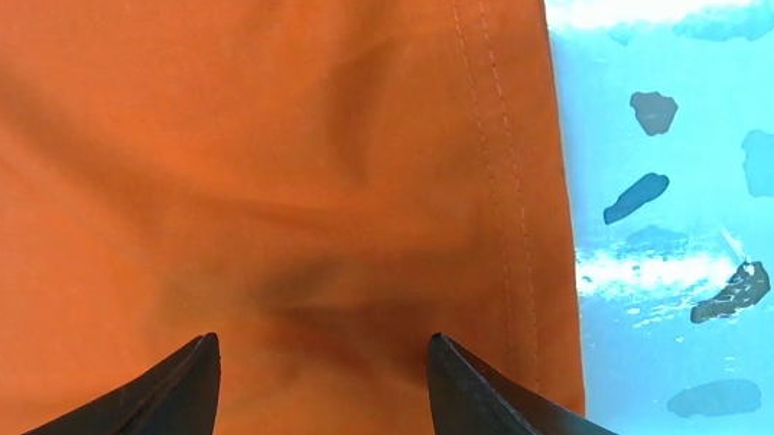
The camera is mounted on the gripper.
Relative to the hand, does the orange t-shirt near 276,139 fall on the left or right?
Left.

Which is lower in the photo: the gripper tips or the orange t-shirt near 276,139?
The gripper tips.

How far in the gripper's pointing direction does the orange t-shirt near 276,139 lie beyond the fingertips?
1.8 inches.

